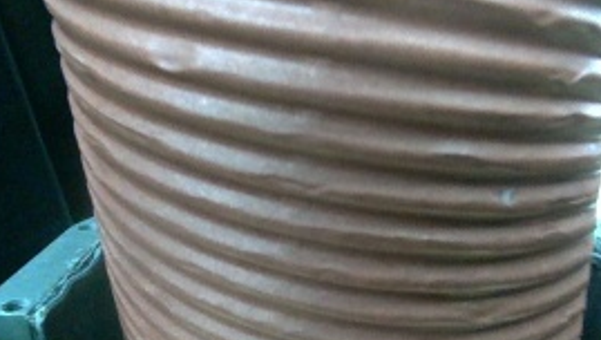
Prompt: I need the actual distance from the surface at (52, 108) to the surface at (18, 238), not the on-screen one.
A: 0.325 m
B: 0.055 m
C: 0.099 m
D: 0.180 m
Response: A

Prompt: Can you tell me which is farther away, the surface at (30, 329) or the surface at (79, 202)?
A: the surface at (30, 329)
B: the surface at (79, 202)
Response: B

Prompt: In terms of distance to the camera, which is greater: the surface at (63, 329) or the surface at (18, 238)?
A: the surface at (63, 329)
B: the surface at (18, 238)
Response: B

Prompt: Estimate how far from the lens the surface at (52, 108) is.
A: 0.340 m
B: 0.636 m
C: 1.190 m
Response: C

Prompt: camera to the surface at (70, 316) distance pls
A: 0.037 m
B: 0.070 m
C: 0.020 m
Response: B

